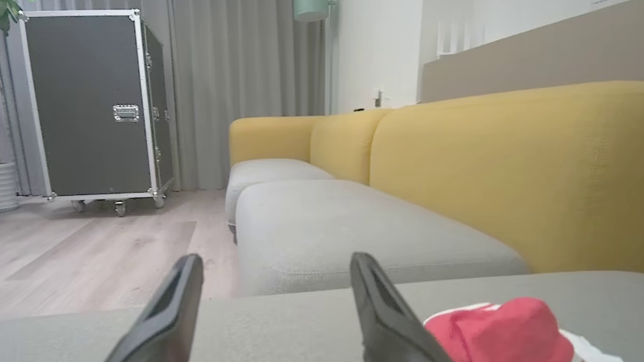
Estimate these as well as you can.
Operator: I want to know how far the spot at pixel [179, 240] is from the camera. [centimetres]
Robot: 195.4
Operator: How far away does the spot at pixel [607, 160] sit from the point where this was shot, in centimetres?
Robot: 74.7
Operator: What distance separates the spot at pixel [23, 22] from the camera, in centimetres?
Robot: 218.0
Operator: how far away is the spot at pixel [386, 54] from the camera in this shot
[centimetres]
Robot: 242.4
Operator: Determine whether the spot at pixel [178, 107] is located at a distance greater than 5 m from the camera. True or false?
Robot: false
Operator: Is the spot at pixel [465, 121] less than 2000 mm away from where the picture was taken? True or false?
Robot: true
